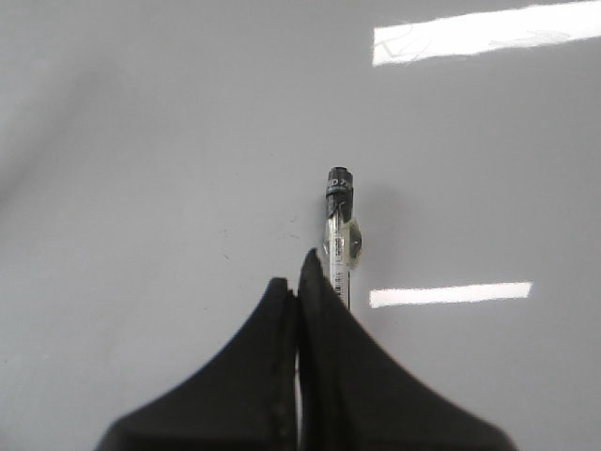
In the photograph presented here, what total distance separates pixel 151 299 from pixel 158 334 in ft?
0.09

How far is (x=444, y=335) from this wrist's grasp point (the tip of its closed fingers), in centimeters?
25.8

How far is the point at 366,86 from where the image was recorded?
0.40 meters

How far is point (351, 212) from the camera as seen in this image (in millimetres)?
353

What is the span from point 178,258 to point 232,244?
0.146 ft

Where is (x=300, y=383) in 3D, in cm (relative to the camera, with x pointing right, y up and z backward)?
(0.0, -4.4, -11.5)

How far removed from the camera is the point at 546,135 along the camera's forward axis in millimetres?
378

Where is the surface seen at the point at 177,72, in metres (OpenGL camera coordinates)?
(-0.112, 0.120, -0.418)

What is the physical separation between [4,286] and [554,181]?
1.470 ft

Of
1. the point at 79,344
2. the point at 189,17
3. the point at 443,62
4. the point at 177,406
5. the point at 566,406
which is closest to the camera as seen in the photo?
the point at 177,406

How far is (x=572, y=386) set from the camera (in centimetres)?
32.8

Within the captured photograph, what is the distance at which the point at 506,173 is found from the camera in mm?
372

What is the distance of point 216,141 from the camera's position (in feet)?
1.31

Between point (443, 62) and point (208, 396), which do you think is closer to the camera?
point (208, 396)

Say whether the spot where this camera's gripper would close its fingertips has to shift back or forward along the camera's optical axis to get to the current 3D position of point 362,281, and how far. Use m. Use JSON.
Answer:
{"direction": "forward", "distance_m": 0.242}

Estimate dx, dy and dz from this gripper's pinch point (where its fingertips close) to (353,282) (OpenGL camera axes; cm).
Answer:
(4.1, -2.6, -24.2)

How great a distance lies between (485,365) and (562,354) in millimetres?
55

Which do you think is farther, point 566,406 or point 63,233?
point 63,233

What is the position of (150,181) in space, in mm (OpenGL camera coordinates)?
(-127, 21, -392)

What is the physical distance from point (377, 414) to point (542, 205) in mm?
354

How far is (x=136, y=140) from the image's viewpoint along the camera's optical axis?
404 mm

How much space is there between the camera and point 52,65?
1.412ft

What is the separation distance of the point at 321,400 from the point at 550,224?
0.35m

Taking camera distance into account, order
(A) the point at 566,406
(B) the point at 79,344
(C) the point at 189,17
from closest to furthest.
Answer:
1. (A) the point at 566,406
2. (B) the point at 79,344
3. (C) the point at 189,17

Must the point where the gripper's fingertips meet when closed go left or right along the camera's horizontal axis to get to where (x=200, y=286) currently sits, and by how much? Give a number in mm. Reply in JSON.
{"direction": "left", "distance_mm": 79}

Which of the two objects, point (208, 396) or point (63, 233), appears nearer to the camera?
point (208, 396)

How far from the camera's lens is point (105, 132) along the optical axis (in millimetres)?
408
